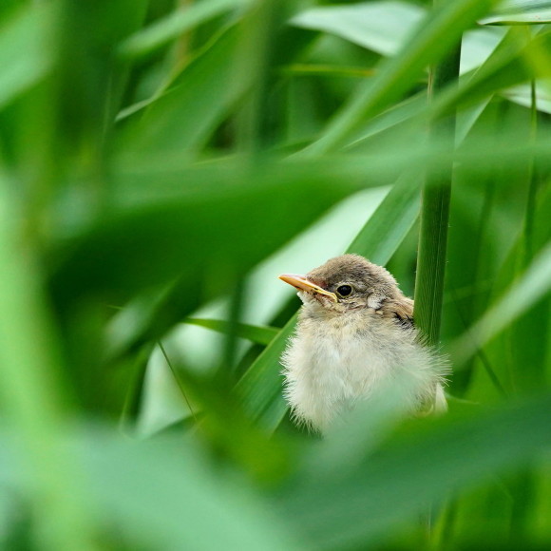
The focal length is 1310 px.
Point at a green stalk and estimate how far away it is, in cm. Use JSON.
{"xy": [435, 214], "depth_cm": 37.9}
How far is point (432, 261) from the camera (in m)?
0.383
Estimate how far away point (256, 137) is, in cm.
29.6
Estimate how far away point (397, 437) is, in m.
0.279
